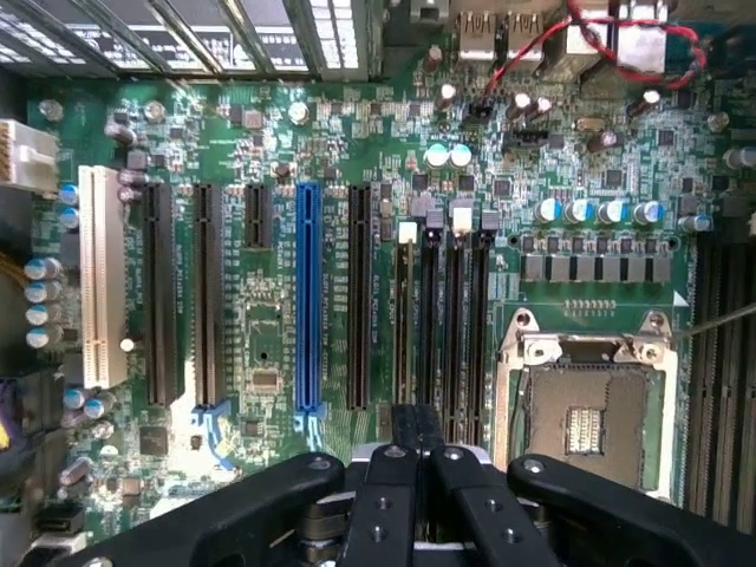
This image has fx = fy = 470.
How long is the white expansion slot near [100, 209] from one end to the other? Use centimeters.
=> 8.6 centimeters
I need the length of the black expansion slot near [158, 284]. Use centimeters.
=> 8.9 centimeters
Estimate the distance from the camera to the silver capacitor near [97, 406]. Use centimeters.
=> 18.8 centimeters
